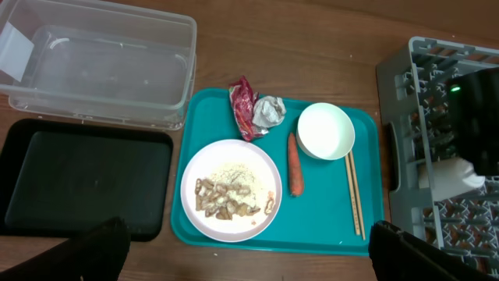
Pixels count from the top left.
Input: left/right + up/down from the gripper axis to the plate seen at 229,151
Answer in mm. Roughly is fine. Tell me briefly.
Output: Shift 41 mm left and 161 mm down.
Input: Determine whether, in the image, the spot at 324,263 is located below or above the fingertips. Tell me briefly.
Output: In the image, the spot at 324,263 is below the fingertips.
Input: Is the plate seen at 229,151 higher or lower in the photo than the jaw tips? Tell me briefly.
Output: The plate seen at 229,151 is higher in the photo.
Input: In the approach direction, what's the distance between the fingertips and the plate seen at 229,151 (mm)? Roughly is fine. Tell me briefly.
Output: 362 mm in the pointing direction.
